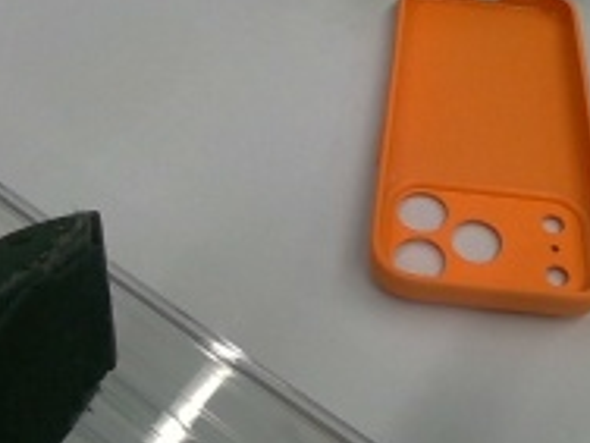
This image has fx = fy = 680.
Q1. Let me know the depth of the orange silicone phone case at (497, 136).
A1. 24.2 cm

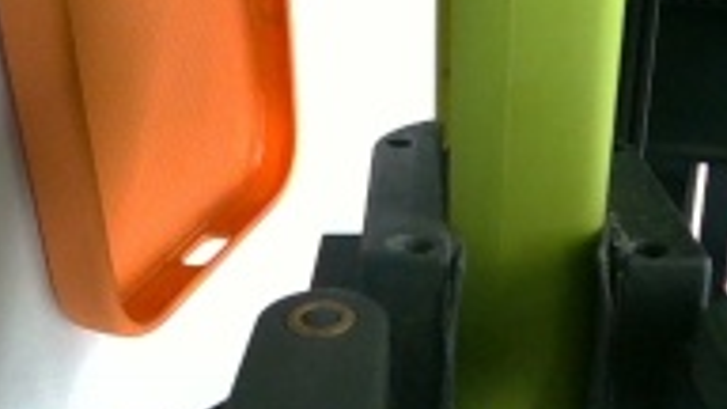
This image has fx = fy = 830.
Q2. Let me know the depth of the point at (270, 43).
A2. 19.6 cm

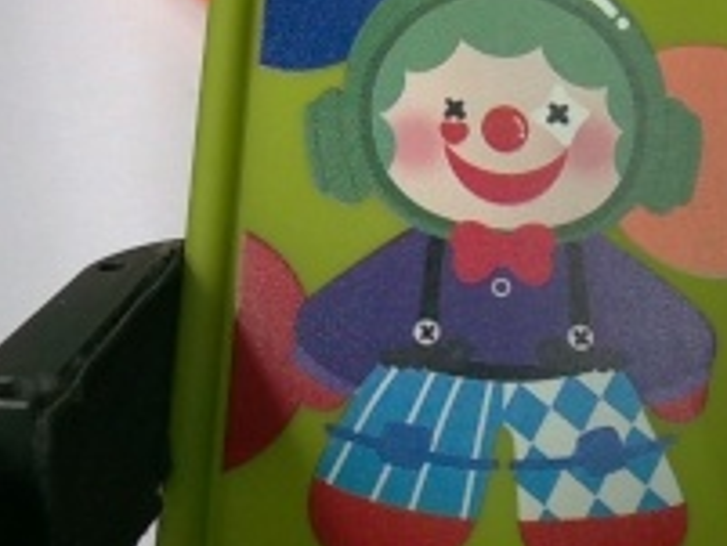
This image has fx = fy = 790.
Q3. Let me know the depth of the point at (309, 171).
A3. 8.5 cm

